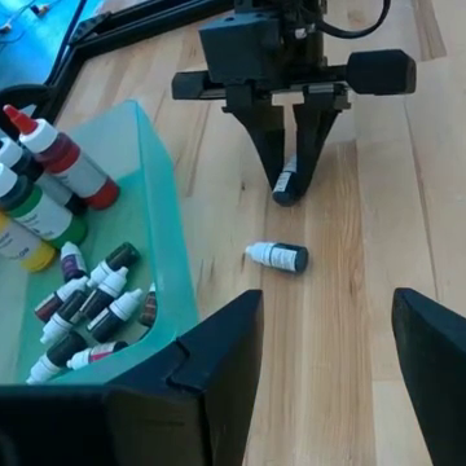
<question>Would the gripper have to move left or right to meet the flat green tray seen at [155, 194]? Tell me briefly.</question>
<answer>Should be left.</answer>
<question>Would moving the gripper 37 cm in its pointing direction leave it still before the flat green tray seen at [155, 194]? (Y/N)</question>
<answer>N.</answer>
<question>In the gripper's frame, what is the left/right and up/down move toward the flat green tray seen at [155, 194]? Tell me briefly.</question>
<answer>The gripper should go 11.8 cm left and 2.5 cm down.</answer>
